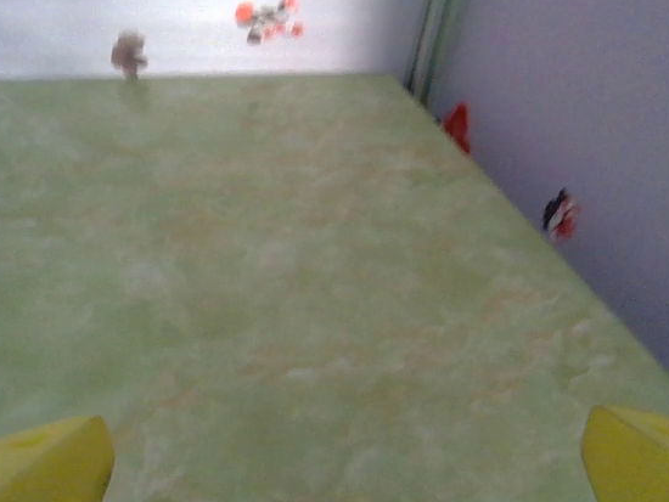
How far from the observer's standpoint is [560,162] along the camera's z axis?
0.398 meters

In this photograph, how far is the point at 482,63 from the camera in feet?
1.548

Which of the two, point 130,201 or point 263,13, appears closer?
point 130,201

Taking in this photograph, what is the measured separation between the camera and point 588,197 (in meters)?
0.376

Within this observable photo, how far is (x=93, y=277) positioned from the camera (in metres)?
0.273

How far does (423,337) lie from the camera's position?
0.272 meters

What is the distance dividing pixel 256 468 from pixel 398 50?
48.0 centimetres

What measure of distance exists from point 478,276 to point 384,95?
270mm

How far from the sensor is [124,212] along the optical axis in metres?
0.318

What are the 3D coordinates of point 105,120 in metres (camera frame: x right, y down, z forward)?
(-0.194, -0.110, 0.399)

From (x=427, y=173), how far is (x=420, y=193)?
0.034 meters

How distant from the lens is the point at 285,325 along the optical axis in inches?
10.47

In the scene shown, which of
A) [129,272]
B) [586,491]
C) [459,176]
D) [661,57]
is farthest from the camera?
[459,176]

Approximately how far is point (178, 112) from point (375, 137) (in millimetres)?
180

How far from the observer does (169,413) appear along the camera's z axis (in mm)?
219

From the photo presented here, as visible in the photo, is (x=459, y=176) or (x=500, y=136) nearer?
(x=459, y=176)

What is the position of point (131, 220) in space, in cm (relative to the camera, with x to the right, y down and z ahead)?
(-13.4, -2.0, 31.3)

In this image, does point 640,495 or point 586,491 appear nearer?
point 640,495

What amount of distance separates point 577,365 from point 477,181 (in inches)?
7.21

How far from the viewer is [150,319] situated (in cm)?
25.8

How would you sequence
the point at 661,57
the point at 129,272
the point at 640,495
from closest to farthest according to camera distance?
the point at 640,495
the point at 129,272
the point at 661,57

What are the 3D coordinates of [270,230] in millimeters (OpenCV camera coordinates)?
(-43, -14, 323)

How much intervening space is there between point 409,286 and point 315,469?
130mm
